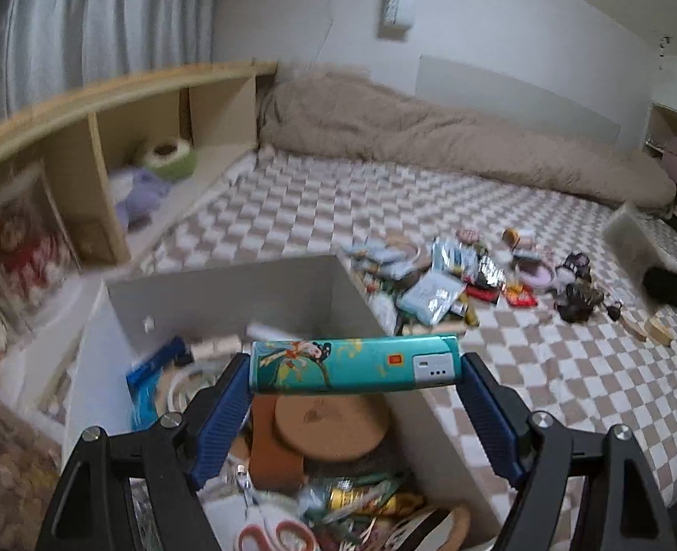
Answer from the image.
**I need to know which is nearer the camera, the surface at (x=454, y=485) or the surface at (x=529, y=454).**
The surface at (x=529, y=454).

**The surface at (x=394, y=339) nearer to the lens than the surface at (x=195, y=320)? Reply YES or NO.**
YES.

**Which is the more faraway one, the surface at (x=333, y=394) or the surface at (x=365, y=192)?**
The surface at (x=365, y=192).

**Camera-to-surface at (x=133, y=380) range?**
261 mm.

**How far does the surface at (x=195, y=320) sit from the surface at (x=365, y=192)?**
563 mm.

